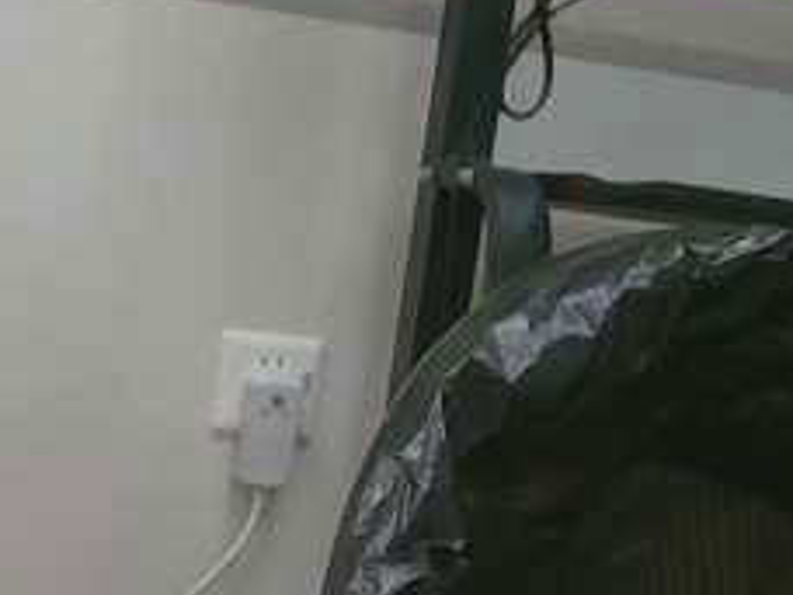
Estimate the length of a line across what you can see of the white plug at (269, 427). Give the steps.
Real size ≈ 9.6 cm
Edge pixels: (261, 488), (278, 371)
Apparent size = √((278 - 261)² + (488 - 371)²) = 118 px
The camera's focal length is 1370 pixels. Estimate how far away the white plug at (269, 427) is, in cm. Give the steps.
Depth = focal length · real size / apparent size = 1370 · 9.6 / 118 = 111.5 cm
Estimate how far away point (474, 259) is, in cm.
100.4
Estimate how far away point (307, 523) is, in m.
1.160
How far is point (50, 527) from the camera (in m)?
1.118
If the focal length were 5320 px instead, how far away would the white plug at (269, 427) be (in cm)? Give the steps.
Depth = focal length · real size / apparent size = 5320 · 9.6 / 118 = 432.8 cm
